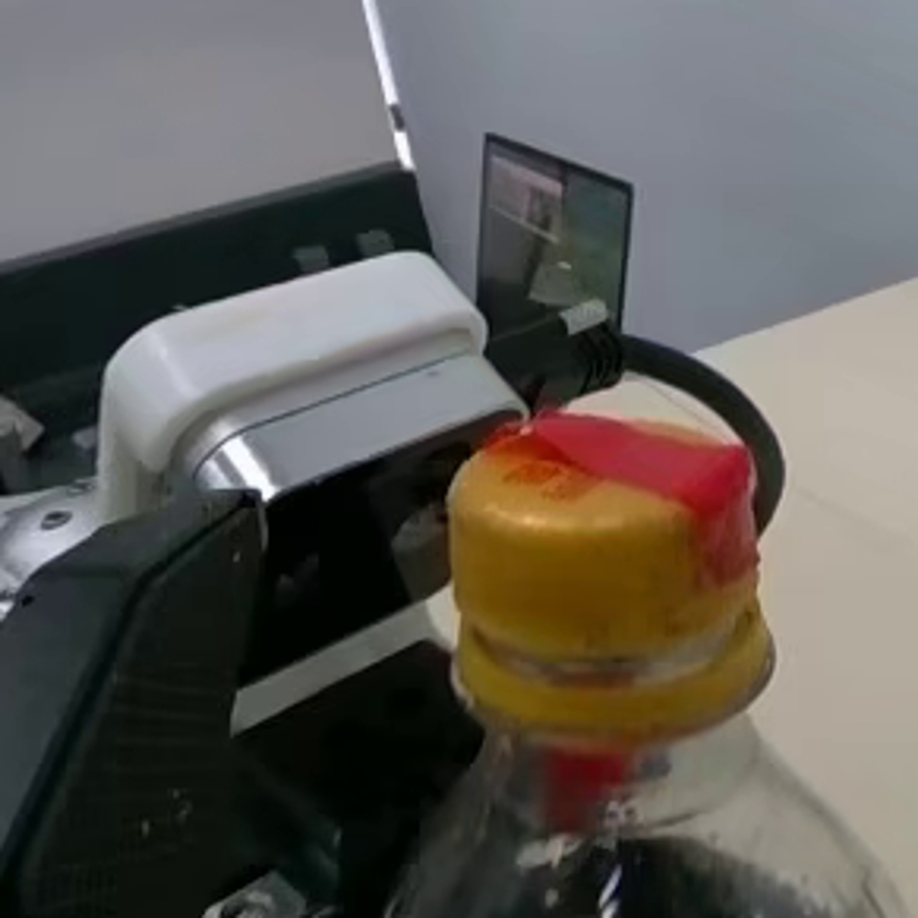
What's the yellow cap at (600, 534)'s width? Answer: Looks like 2.4cm.
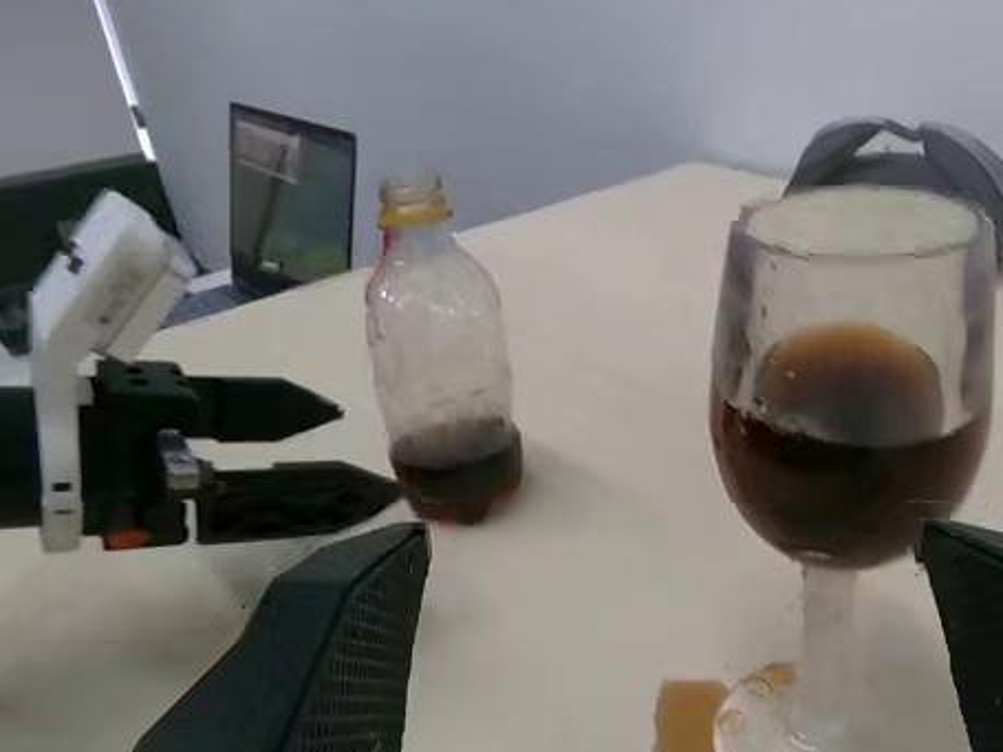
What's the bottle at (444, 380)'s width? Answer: Looks like 5.5cm.
